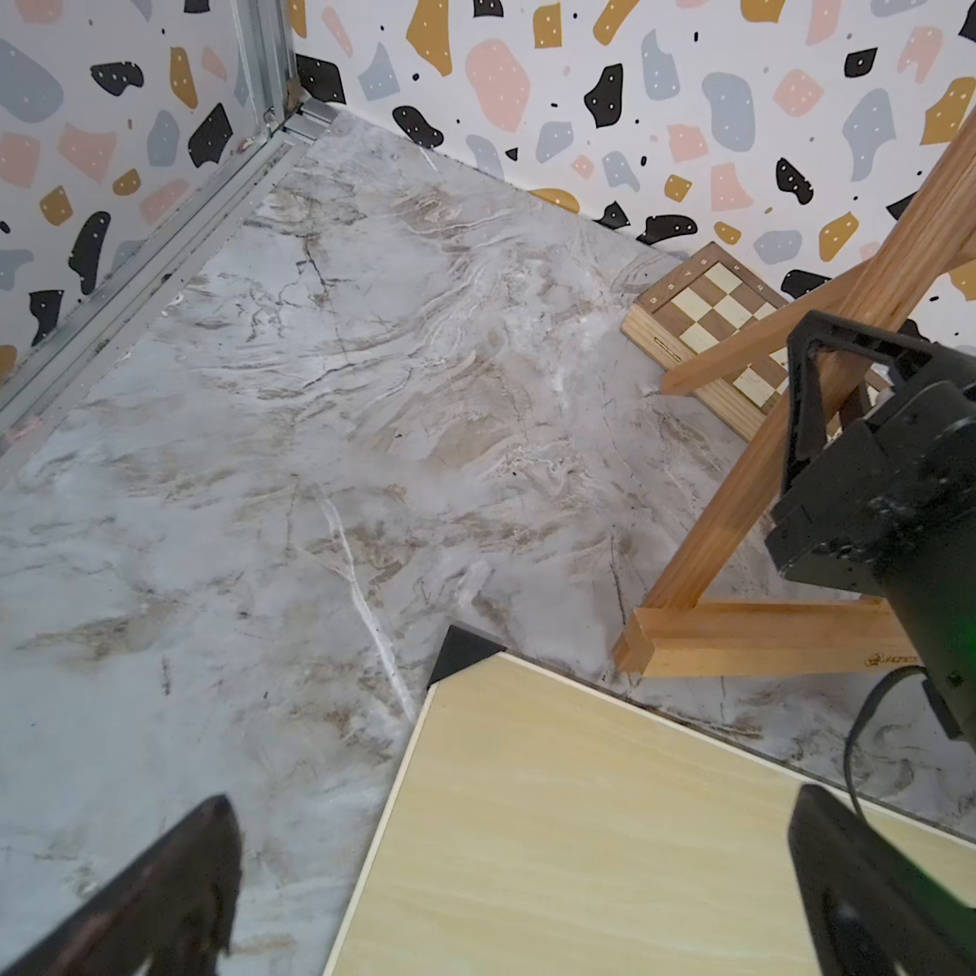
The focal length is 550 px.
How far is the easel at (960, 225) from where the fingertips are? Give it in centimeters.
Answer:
21.4 centimeters
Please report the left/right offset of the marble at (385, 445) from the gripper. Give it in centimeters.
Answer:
left 8.4 centimeters
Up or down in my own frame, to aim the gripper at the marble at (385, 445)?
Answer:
down
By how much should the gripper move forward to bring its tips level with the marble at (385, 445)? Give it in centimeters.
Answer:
26.0 centimeters
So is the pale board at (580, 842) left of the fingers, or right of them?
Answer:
right
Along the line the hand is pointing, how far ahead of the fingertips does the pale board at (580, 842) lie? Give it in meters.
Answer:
0.109 meters
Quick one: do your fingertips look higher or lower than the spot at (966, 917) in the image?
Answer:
higher
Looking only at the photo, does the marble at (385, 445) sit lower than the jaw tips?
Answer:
no
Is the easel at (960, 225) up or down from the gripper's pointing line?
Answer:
up
